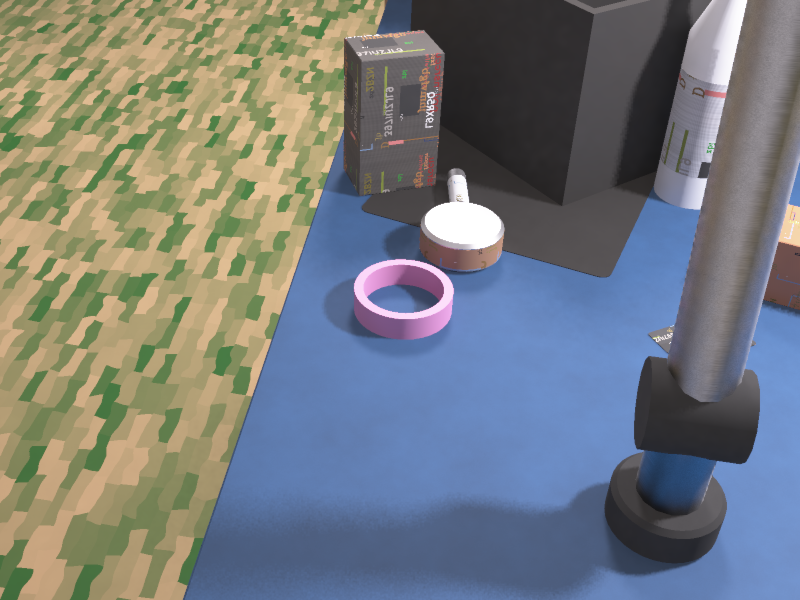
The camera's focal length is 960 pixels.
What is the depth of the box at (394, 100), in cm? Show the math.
Physical size ≈ 17.0 cm
Edges: (394, 33), (394, 190)
Size in pixels = 190 − 33 = 157 px
Depth = focal length × physical size / size in pixels = 960 × 17.0 / 157 = 103.9 cm
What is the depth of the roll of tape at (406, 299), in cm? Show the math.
Physical size ≈ 9.1 cm
Edges: (354, 299), (452, 299)
Size in pixels = 452 − 354 = 98 px
Depth = focal length × physical size / size in pixels = 960 × 9.1 / 98 = 89.1 cm
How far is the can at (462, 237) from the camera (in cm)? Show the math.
Physical size ≈ 8.2 cm
Edges: (420, 234), (502, 240)
Size in pixels = √((502 − 420)² + (240 − 234)²) = 82 px
Depth = focal length × physical size / size in pixels = 960 × 8.2 / 82 = 96.0 cm
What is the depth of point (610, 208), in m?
1.075
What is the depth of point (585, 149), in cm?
104.5
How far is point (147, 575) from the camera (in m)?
1.427
